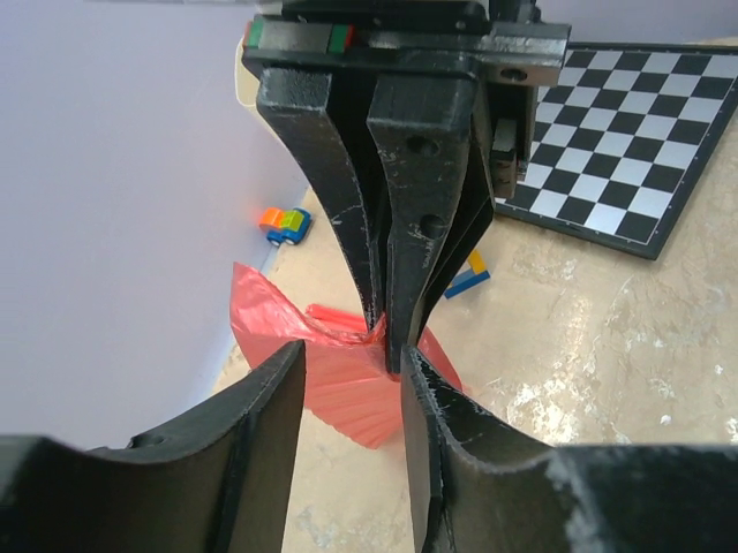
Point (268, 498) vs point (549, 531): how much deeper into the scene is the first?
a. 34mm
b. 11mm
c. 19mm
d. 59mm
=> d
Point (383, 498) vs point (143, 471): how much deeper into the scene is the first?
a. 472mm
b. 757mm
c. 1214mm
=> a
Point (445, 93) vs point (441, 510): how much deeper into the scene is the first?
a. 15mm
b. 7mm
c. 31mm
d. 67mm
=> c
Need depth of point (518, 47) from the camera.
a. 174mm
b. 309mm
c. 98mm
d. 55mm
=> c
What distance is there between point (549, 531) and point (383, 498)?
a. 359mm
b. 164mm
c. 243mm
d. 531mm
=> d
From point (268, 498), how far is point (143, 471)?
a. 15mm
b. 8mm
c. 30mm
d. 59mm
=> d
